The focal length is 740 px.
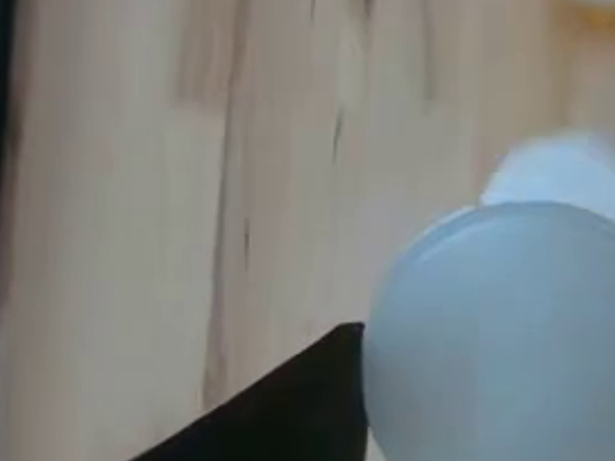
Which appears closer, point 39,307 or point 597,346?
point 597,346

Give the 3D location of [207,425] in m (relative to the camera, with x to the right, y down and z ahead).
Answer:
(-0.009, 0.019, 0.076)

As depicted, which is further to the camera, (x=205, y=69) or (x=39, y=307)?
(x=39, y=307)

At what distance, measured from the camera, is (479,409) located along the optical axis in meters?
0.091

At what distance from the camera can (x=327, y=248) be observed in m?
0.280

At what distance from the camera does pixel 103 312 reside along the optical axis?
1.019 feet

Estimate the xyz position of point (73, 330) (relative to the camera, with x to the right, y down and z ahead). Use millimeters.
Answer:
(-90, 40, 315)

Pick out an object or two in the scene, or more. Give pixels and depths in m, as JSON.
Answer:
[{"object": "medicine bottle", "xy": [536, 366], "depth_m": 0.089}]

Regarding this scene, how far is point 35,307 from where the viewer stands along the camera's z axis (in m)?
0.321

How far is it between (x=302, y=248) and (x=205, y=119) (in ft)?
0.208

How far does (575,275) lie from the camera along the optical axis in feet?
0.287

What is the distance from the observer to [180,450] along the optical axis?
0.071 meters

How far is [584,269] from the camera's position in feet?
0.286

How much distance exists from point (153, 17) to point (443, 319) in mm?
244

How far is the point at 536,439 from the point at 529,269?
0.022 m

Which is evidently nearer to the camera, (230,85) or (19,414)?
(230,85)

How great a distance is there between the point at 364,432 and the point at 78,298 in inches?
9.34

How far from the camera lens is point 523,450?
90 mm
